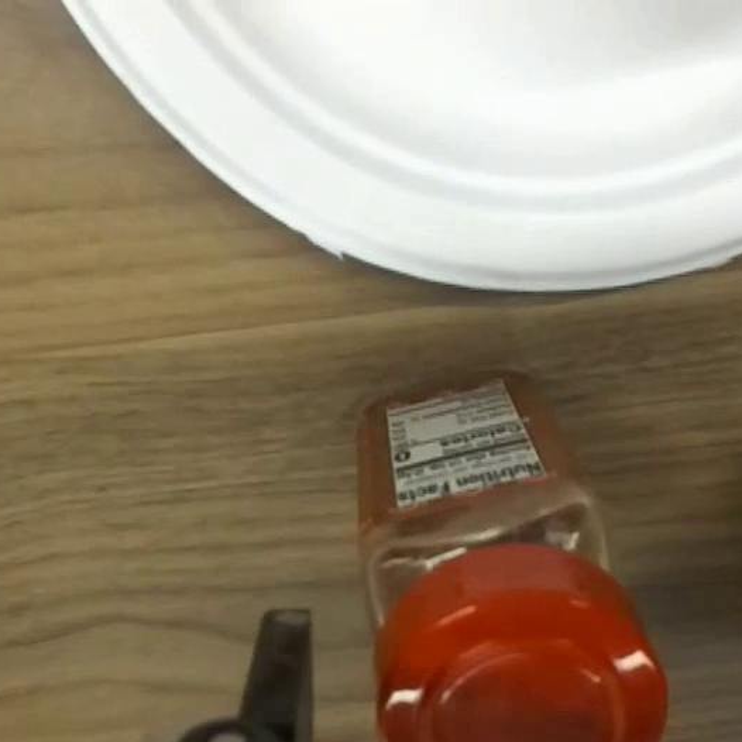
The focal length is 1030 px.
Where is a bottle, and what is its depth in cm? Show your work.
Pixel: (521, 691)
Opposite edges: (377, 631), (613, 578)
Size in the image = √((613 − 377)² + (631 − 578)²) = 242 px
True size ≈ 3.6 cm
Depth = focal length × true size ÷ size in the image = 1030 × 3.6 ÷ 242 = 15.3 cm
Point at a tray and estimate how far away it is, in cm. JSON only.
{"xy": [533, 240], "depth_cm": 21.0}
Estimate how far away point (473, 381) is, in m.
0.232
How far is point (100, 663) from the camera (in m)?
0.271
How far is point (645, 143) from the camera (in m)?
0.212
